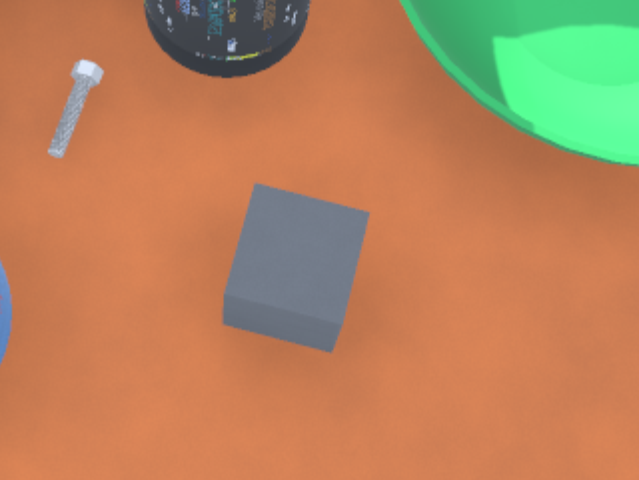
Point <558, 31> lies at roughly 0.518 m from the camera.
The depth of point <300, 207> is 0.452 m.
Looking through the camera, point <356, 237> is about 0.451 m away.
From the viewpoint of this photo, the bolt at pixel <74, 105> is 0.491 m away.
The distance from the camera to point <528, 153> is 0.507 m.
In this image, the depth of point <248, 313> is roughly 0.456 m.
